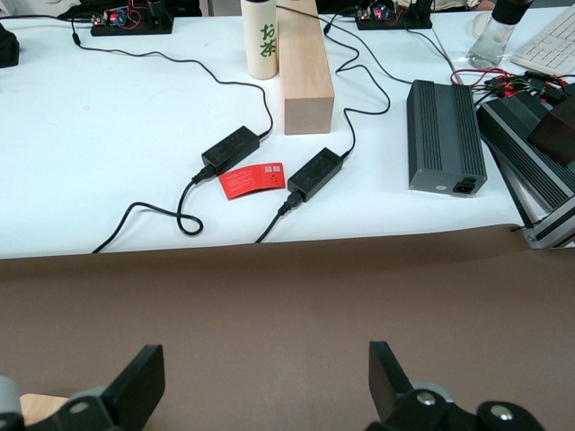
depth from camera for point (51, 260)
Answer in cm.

The depth is 54.6 cm.

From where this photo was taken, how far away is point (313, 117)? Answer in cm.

67.4 cm, roughly.

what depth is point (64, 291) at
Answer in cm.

Estimated at 52.1 cm.

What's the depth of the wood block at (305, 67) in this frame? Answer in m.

Depth: 0.679 m.

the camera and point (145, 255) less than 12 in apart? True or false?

False

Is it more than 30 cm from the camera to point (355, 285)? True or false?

True

